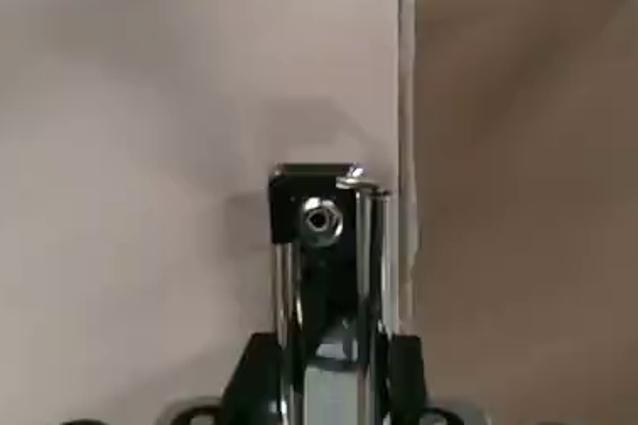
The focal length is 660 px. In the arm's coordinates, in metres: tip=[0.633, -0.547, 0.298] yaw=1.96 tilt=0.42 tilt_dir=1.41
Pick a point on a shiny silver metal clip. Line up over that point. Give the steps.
Shiny silver metal clip: pixel (329, 349)
Going straight down, the gripper lands at: (337, 369)
Offset right in the picture ≈ -0.004 m
Offset up in the picture ≈ 0.012 m
Picture right, in the arm's axes = (cos(yaw), sin(yaw)) = (cos(1.96), sin(1.96)) = (-0.379, 0.925)
Picture up, in the arm's axes = (-sin(yaw), cos(yaw)) = (-0.925, -0.379)
Move = offset right * picture right + offset up * picture up = -0.004 * (-0.379, 0.925) + 0.012 * (-0.925, -0.379) = (-0.010, -0.008) m
Target = tip + move = (0.633, -0.547) + (-0.010, -0.008) = (0.623, -0.555) m
Length of the move = sqrt((-0.010)^2 + (-0.008)^2) = 0.013 m
Already lined up (within 0.02 m)? 0.013 < 0.02, so yes
